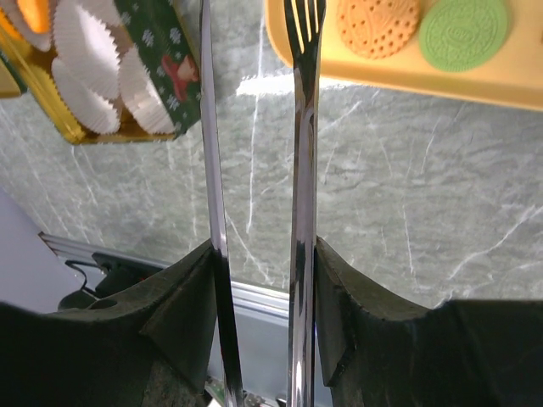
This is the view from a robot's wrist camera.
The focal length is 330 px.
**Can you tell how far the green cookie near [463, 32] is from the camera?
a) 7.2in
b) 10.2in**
a

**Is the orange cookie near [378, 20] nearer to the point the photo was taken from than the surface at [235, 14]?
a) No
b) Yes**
b

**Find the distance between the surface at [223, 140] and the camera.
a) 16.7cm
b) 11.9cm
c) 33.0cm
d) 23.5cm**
c

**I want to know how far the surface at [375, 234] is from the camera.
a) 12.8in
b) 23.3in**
a

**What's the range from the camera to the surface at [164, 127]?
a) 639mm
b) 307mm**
b

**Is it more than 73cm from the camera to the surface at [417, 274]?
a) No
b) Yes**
a

